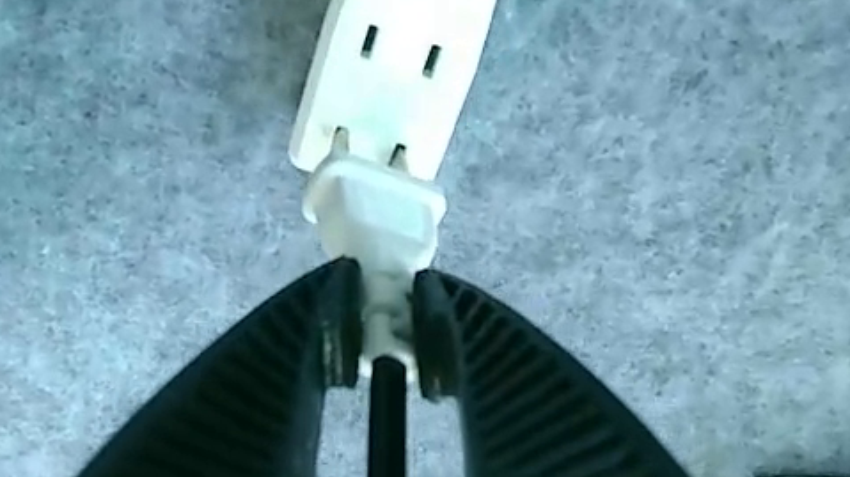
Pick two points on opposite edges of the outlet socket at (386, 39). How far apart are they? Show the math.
Actual size ≈ 2.9 cm
Opposite edges: (323, 21), (476, 67)
Apparent size = √((476 − 323)² + (67 − 21)²) = 160 px
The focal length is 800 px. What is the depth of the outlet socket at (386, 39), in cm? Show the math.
Distance from the camera = focal length × actual size ÷ apparent size = 800 × 2.9 ÷ 160 = 14.5 cm
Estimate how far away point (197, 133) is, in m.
0.169
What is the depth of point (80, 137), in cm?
16.8
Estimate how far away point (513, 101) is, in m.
0.171
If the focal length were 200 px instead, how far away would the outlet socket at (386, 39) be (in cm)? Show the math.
Distance from the camera = focal length × actual size ÷ apparent size = 200 × 2.9 ÷ 160 = 3.6 cm
